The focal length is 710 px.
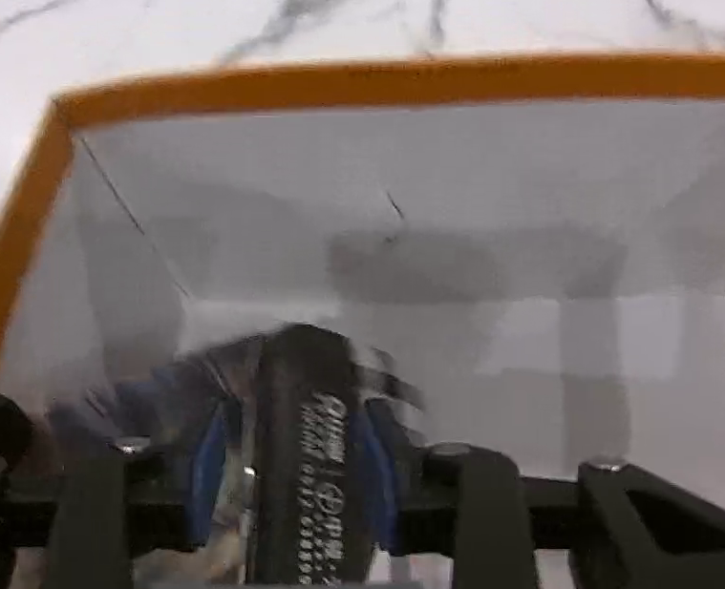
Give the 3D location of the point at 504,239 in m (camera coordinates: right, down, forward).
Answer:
(0.045, -0.017, 0.223)

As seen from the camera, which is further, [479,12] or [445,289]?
[479,12]

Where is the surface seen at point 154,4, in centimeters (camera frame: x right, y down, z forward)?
(-12.1, -17.2, 38.7)

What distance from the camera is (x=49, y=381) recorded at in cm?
17.6

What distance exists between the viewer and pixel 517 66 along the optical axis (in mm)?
163

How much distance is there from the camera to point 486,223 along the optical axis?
21.7cm

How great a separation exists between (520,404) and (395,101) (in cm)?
11.4

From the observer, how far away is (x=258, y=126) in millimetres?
185

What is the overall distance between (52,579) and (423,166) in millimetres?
156

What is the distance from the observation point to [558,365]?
241mm

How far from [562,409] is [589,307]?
0.130ft

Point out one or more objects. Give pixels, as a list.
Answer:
- flat dark case (309, 463)

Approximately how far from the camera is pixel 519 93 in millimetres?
171

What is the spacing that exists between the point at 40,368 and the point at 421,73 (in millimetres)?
122

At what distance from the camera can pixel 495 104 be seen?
174mm

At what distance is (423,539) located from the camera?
94 mm

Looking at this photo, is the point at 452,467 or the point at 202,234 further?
the point at 202,234

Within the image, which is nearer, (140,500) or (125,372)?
(140,500)
